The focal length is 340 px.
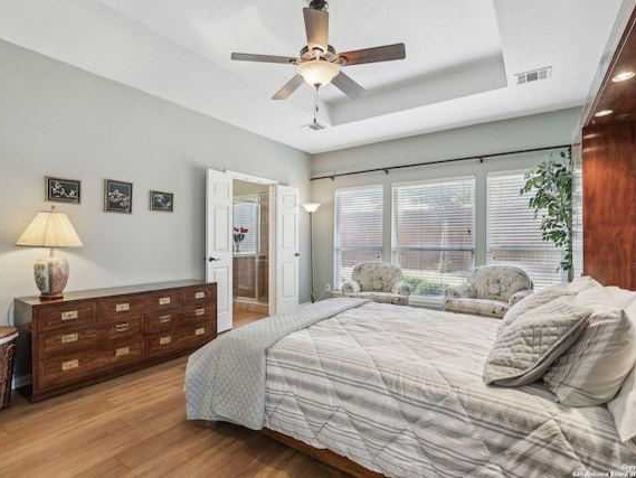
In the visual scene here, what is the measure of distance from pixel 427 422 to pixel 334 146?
4.82 m

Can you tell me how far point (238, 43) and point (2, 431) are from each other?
133 inches

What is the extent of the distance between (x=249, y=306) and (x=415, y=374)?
4.74m

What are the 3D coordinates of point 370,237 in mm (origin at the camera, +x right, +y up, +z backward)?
(852, 17, -5520)

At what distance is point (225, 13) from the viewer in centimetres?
264

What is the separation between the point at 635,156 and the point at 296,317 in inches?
101

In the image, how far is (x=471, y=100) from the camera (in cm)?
383

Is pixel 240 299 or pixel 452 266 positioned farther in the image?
pixel 240 299

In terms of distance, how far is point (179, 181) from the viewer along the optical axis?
402cm

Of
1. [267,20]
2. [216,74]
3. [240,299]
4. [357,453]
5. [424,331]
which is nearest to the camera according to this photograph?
[357,453]

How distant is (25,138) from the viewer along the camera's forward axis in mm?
2786

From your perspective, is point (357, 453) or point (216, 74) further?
point (216, 74)

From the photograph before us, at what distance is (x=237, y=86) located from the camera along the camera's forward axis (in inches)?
142

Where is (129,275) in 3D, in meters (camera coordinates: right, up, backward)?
(-2.00, -0.39, -3.52)

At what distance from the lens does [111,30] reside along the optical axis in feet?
8.58

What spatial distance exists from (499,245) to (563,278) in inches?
30.8

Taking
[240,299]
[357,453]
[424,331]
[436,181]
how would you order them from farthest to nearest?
1. [240,299]
2. [436,181]
3. [424,331]
4. [357,453]

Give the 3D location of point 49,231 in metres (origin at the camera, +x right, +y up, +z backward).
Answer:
(-2.15, 0.06, -2.65)

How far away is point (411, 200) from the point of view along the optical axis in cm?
514

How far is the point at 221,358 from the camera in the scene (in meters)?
2.07

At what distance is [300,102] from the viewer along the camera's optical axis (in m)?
4.06

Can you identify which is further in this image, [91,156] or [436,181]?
[436,181]

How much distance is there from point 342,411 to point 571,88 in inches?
156
